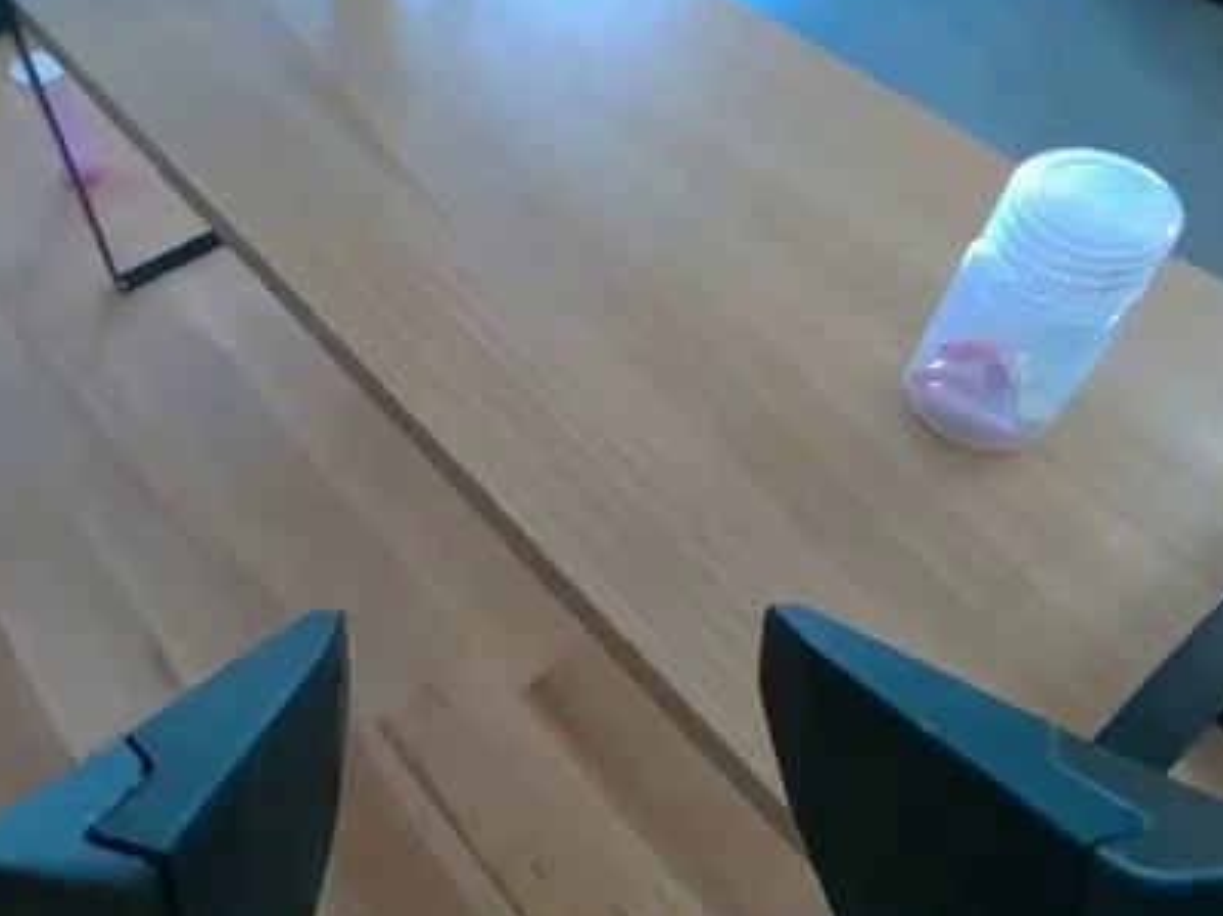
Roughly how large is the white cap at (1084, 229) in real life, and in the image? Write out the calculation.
Actual span: about 3.1 cm
Endpoints: (1007, 191), (1158, 266)
Apparent span = sqrt((1158 - 1007)^2 + (266 - 191)^2) = 169 px
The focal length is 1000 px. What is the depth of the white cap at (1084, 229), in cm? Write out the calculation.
Depth = focal length * actual span / apparent span = 1000 * 3.1 / 169 = 18.3 cm
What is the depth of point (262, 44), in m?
0.33
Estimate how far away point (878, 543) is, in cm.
21.7
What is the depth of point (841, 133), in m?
0.30
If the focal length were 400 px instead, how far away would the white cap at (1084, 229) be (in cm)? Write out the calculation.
Depth = focal length * actual span / apparent span = 400 * 3.1 / 169 = 7.3 cm
